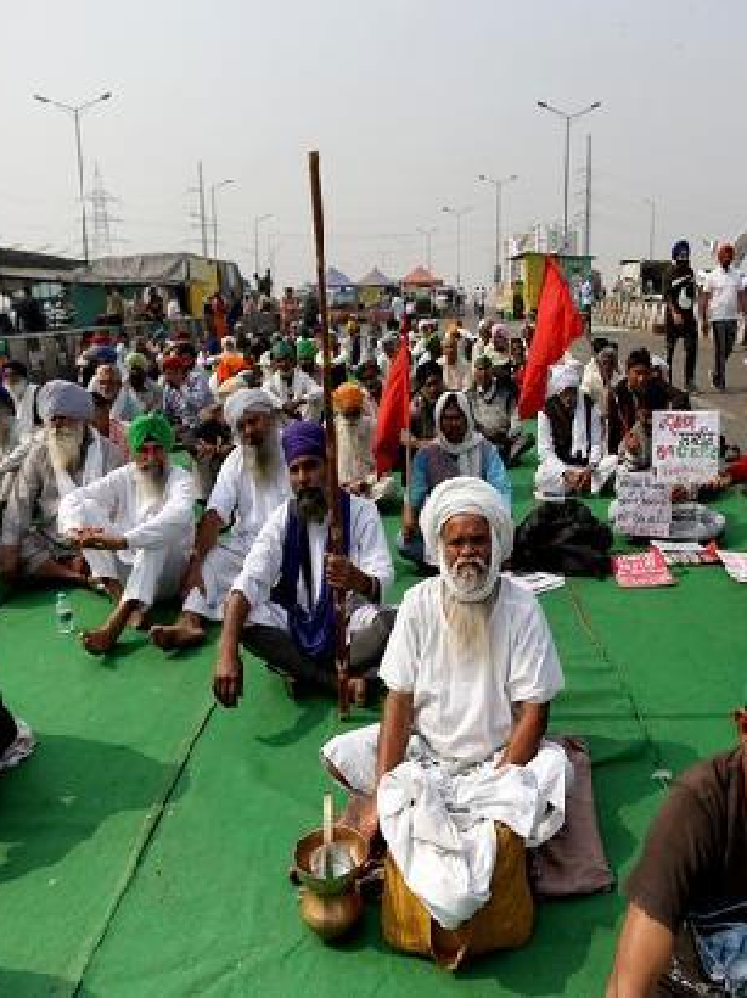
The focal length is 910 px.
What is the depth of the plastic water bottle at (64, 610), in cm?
537.1
